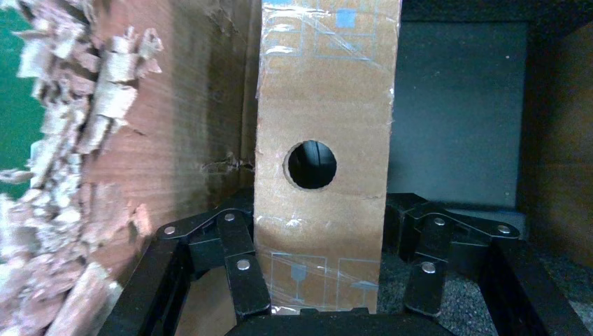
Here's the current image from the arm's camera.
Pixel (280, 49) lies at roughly 11.6 centimeters from the camera.
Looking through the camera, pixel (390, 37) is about 11.2 centimeters away.
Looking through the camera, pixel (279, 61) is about 11.6 centimeters away.
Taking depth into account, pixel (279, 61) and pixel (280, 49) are 0.5 centimeters apart.
